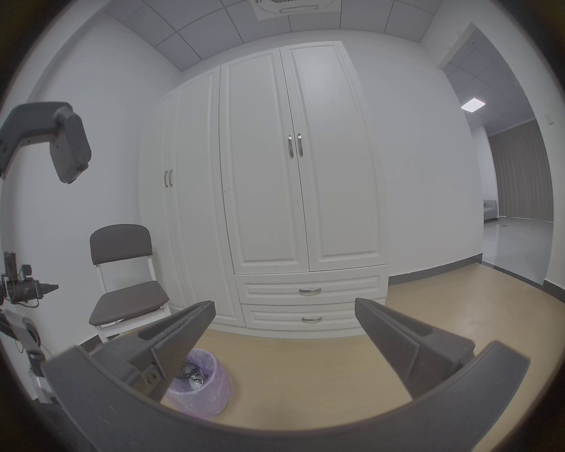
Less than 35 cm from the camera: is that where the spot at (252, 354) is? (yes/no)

no

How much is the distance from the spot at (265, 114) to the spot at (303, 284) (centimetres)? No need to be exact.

87 cm

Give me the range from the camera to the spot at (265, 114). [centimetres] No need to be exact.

Looks like 67 cm.

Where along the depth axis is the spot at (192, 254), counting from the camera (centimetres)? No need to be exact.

Around 83 cm.

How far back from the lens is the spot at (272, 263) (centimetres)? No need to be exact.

It's 74 cm away.

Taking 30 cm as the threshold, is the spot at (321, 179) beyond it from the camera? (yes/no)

yes

